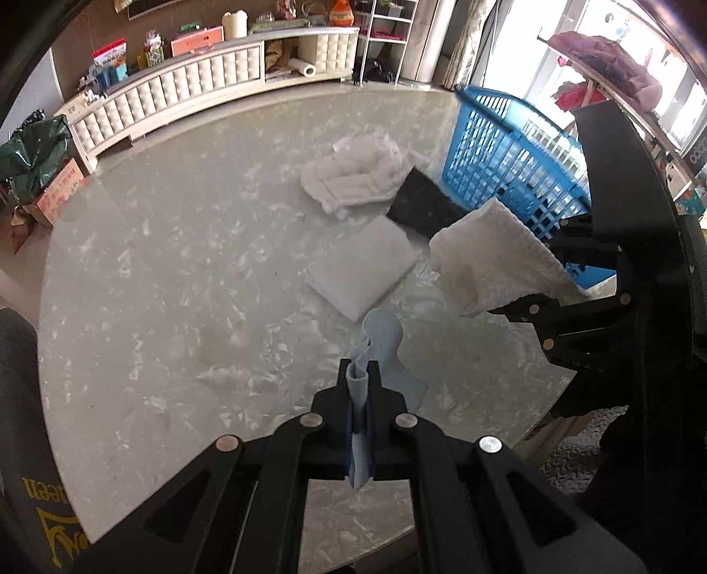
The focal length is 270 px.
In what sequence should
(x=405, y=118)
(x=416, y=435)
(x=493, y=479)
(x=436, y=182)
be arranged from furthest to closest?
(x=405, y=118) > (x=436, y=182) > (x=416, y=435) > (x=493, y=479)

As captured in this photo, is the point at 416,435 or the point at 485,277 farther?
the point at 485,277

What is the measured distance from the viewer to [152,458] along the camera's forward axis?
0.139 m

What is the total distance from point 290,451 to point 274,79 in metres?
1.692

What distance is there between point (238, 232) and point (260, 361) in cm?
12.7

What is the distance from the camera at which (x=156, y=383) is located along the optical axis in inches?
6.59

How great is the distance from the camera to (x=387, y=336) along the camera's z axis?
0.447 ft

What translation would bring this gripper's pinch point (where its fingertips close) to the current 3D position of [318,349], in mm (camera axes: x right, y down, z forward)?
(-29, 6, 71)

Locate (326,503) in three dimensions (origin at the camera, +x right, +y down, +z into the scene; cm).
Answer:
(-2.1, 14.8, 15.1)

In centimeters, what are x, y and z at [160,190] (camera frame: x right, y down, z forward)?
(-24.6, -13.3, 25.4)

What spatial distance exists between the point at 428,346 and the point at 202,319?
0.189 meters

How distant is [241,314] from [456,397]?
0.186 metres

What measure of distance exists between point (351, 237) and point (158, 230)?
8.27 inches

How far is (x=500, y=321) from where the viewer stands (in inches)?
9.20

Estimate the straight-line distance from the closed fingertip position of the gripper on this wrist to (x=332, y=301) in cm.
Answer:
9.6

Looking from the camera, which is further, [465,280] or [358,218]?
[358,218]

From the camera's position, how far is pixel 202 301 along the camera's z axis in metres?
0.204

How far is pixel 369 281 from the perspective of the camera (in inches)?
8.98

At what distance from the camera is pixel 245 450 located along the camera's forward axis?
64 mm

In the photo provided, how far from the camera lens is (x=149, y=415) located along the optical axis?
0.508 feet

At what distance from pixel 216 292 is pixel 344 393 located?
168 millimetres

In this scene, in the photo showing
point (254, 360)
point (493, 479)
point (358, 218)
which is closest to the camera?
point (493, 479)

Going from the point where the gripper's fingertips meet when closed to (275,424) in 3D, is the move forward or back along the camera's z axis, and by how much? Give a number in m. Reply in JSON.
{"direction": "forward", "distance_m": 0.042}

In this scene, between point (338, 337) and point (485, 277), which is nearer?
point (485, 277)

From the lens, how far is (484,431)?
0.615ft

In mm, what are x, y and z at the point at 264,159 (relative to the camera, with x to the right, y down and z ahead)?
(-113, -169, 291)

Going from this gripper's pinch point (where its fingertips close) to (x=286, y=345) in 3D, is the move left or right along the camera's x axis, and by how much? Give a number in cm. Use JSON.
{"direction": "left", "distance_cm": 5.4}
